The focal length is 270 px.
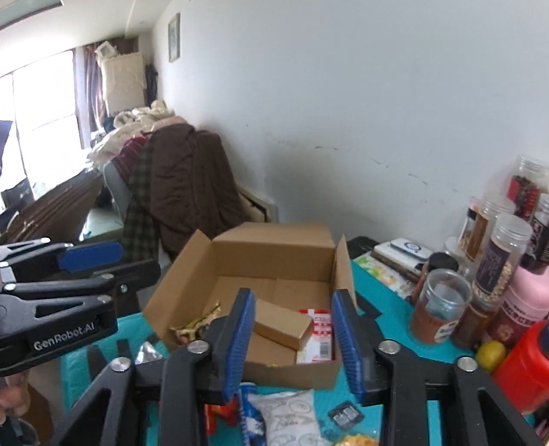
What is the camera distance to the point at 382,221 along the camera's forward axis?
63.2 centimetres

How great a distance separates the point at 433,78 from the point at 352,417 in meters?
0.60

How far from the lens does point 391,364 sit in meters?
0.07

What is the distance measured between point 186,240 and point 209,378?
888 millimetres

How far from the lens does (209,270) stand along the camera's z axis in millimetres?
490

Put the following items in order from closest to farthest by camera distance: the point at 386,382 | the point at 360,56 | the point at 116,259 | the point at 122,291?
the point at 386,382 → the point at 122,291 → the point at 116,259 → the point at 360,56

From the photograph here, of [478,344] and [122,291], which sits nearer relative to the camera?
[122,291]

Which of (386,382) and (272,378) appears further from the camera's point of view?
(272,378)

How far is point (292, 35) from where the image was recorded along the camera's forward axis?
2.234 feet

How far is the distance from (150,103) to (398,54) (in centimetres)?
286.0

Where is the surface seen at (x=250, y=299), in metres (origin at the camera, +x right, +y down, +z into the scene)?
(-0.011, 0.034, 0.116)

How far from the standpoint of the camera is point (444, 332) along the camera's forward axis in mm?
326

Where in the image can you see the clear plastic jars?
[442, 310]

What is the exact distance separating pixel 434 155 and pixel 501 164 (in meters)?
0.15

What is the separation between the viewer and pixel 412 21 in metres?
0.38

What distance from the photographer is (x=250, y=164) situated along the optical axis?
3.725ft

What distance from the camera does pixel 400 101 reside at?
0.48 meters

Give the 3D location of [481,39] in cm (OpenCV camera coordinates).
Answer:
(36.1, -33.3, 27.9)
